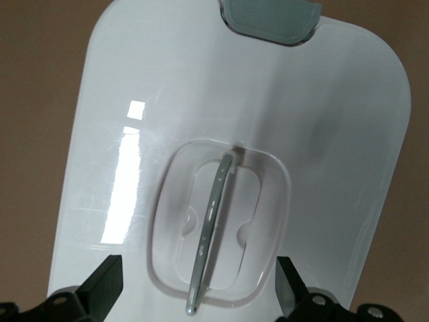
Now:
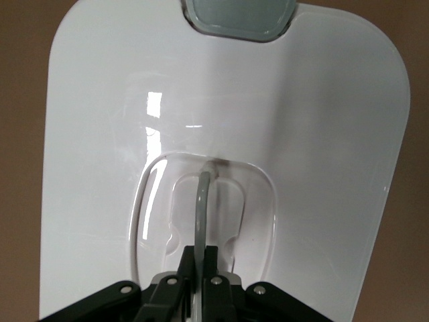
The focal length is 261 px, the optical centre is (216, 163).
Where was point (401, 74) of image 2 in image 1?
[406, 85]
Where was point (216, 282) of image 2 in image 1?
on the gripper
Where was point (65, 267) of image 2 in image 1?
[82, 243]
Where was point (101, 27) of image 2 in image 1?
[143, 18]
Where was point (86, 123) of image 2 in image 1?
[119, 105]
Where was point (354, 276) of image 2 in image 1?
[354, 266]
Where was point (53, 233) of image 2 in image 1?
[75, 208]
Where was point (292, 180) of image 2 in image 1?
[305, 173]
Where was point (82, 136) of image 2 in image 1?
[114, 117]
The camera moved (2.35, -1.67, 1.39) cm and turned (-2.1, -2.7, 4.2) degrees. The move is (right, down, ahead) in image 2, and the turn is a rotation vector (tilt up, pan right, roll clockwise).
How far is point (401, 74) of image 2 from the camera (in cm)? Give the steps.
Same point in image 1: (406, 85)
Lens distortion: small
Corrected for the turn = (406, 85) rotated by (2.1, 2.7, -4.2) degrees = (421, 56)
Disparity in x = 421 - 401 = 20 px
Pixels from centre = 421 - 216 = 205 px
Depth = (focal length × move right - pixels from centre × move ahead) / disparity = (261 × 2.35 - 205 × 1.39) / 20 = (613.35 - 284.95) / 20 = 328.4 / 20 = 16.4 cm
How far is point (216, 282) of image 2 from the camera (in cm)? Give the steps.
Same point in image 1: it moves with the camera, so can't triangulate
Depth ≈ 11.6 cm
